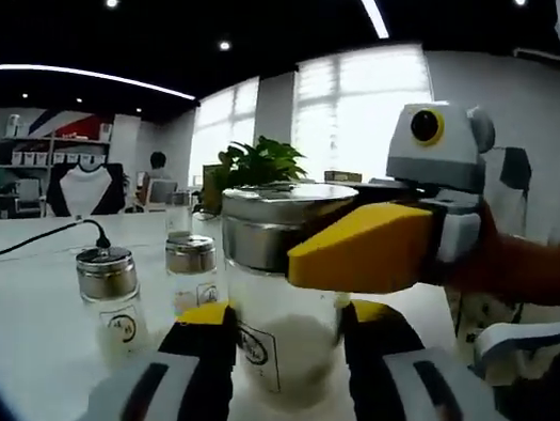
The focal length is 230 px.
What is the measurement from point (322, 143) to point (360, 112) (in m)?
0.575

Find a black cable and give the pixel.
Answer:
(24,245)

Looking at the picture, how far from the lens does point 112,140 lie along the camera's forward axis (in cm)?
370.3

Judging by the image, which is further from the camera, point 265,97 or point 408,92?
point 265,97

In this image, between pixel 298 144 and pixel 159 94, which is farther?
pixel 159 94

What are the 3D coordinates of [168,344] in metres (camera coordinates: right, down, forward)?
(-0.045, 0.054, 0.070)

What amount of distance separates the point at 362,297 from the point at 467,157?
0.720 feet

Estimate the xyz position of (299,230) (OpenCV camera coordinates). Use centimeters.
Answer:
(0.6, 0.6, 6.9)

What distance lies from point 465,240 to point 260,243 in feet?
0.266

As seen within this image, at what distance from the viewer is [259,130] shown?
3.008 meters

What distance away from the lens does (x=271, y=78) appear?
287.0cm

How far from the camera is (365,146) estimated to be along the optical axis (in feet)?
7.287

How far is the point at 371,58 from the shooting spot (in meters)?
2.052

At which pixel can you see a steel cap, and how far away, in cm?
(259, 245), 7.3 cm

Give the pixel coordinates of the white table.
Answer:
(18, 312)

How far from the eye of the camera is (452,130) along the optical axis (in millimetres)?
103

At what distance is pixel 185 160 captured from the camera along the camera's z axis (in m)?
4.178

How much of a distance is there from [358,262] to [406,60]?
9.247 ft

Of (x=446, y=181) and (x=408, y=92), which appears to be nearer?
(x=446, y=181)

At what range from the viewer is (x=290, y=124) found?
8.905ft
